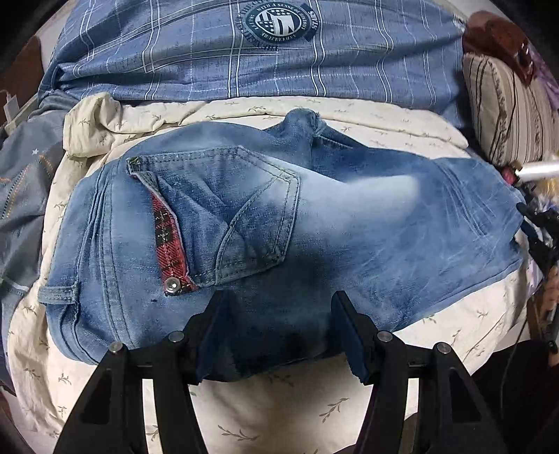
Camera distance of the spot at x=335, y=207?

Roughly 151 millimeters.

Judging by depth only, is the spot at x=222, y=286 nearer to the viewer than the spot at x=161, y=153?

Yes.

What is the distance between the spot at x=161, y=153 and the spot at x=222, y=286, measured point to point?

The distance is about 129 millimeters.

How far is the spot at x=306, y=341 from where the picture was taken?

Roughly 115 millimeters from the viewpoint.

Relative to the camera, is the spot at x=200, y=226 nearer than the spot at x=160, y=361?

No.

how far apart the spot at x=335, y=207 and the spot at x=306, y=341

It's about 93 millimeters.

